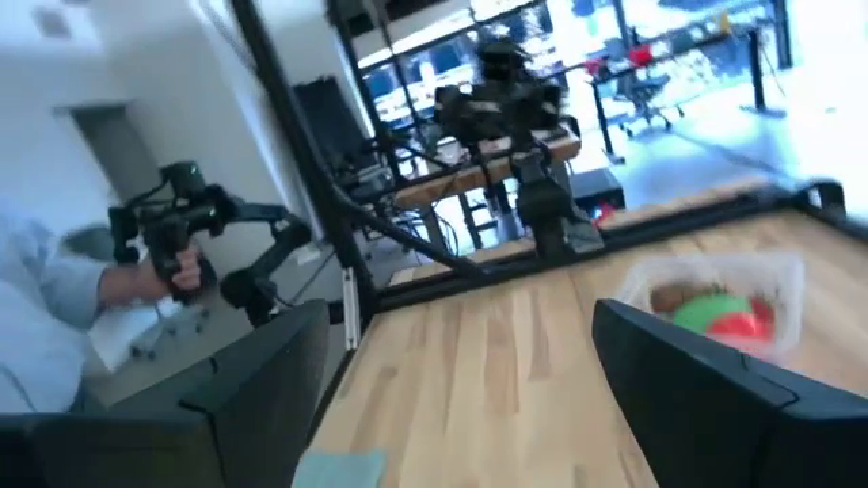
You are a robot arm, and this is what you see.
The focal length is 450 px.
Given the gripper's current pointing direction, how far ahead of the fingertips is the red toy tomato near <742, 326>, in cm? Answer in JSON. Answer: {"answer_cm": 26.1}
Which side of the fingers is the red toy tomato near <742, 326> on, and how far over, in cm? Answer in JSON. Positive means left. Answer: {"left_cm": -27.9}
